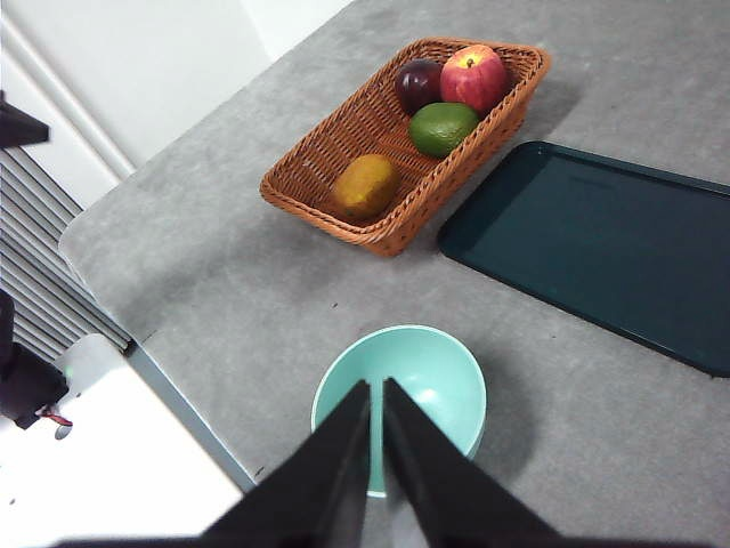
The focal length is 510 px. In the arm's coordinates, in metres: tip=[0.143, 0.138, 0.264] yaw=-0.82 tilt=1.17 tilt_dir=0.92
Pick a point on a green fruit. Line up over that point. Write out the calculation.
Green fruit: pixel (439, 126)
Where the gripper would land: below the image
Gap right in the image ≈ 0.003 m
Gap up in the image ≈ 0.397 m
Image right, in the arm's axes = (cos(yaw), sin(yaw)) = (cos(-0.82), sin(-0.82)) = (0.682, -0.731)
Image up, in the arm's axes = (-sin(yaw), cos(yaw)) = (0.731, 0.682)
Move = gap right * image right + gap up * image up = 0.003 * (0.682, -0.731) + 0.397 * (0.731, 0.682) = (0.292, 0.269) m
Target = tip + move = (0.143, 0.138) + (0.292, 0.269) = (0.435, 0.407) m
Distance to move = sqrt(0.292^2 + 0.269^2) = 0.397 m
Lined up already (within 0.02 m)? 0.397 >= 0.02, so no
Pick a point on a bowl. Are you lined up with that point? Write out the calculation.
Bowl: pixel (435, 368)
Where the gripper would land: below the image
Gap right in the image ≈ -0.033 m
Gap up in the image ≈ 0.150 m
Image right, in the arm's axes = (cos(yaw), sin(yaw)) = (cos(-0.82), sin(-0.82)) = (0.682, -0.731)
Image up, in the arm's axes = (-sin(yaw), cos(yaw)) = (0.731, 0.682)
Move = gap right * image right + gap up * image up = -0.033 * (0.682, -0.731) + 0.150 * (0.731, 0.682) = (0.087, 0.126) m
Target = tip + move = (0.143, 0.138) + (0.087, 0.126) = (0.230, 0.264) m
Distance to move = sqrt(0.087^2 + 0.126^2) = 0.153 m
Lined up (within 0.02 m)? 0.153 >= 0.02, so no
